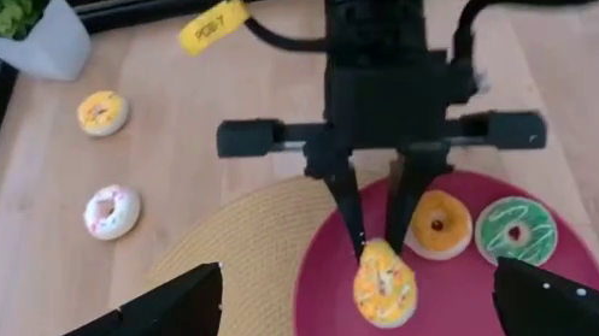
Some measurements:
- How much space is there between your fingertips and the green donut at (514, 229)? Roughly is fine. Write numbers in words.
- Eight inches
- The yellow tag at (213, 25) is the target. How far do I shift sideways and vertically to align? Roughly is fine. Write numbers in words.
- Left by three inches; up by three inches
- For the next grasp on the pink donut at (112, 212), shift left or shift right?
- Left
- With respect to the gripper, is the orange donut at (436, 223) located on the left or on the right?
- Right
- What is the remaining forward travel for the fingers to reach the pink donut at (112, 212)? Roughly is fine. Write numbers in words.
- Eight inches
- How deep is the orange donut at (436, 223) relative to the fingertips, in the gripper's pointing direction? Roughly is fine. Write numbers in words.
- Six inches
